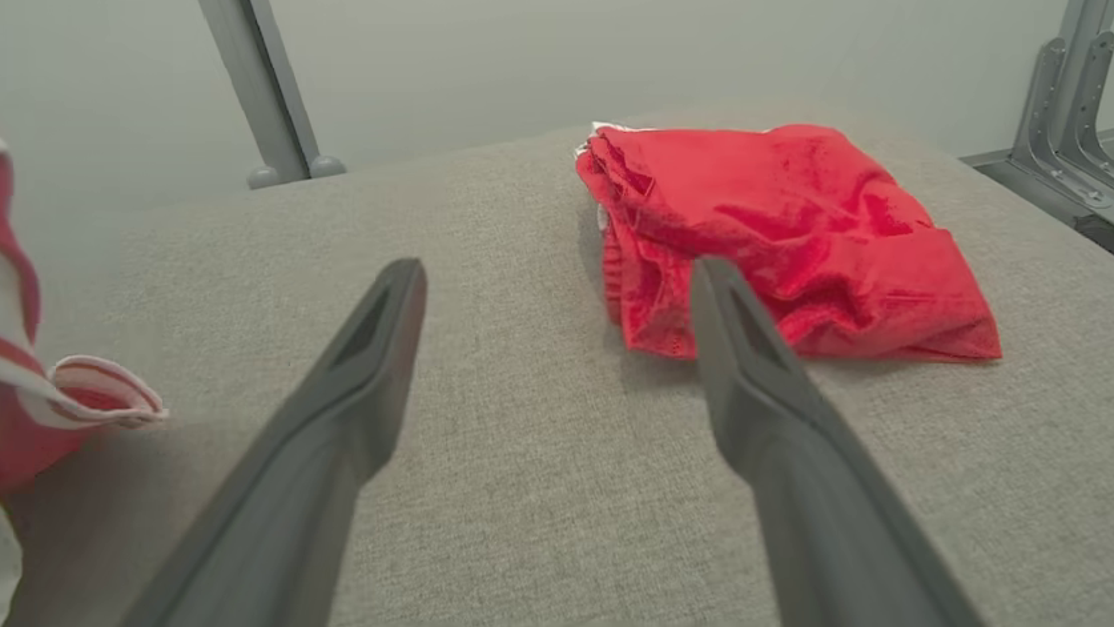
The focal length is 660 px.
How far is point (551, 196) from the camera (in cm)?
38.8
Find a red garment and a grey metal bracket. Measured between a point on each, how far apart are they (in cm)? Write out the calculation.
Red garment: at (779, 201), depth ≈ 27.5 cm
Grey metal bracket: at (1033, 159), depth ≈ 92.2 cm
Offset across the image ≈ 60.3 cm
Depth offset = 92.2 - 27.5 = 64.7 cm
Total distance = √(offset across the image² + depth offset²) = √(60.3² + 64.7²) = 88.4 cm
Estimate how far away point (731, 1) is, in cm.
76.7
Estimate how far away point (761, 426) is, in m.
0.080
